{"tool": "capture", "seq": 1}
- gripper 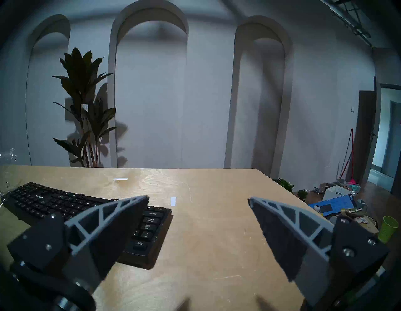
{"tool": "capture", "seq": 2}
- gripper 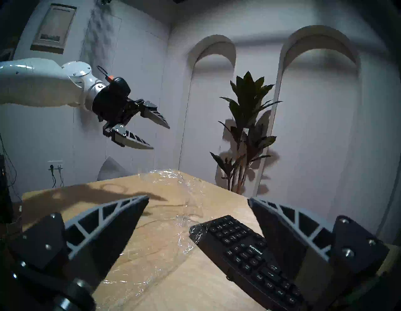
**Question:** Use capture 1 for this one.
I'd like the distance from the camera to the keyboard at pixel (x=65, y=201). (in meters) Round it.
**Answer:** 0.3 meters

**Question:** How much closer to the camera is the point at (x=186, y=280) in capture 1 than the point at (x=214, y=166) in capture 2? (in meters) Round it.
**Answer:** 1.9 meters

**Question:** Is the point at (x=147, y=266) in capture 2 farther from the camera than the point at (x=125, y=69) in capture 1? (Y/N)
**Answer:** N

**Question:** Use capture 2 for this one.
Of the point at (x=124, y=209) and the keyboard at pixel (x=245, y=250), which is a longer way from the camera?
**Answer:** the keyboard at pixel (x=245, y=250)

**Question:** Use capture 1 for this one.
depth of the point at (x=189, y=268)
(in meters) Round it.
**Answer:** 0.2 meters

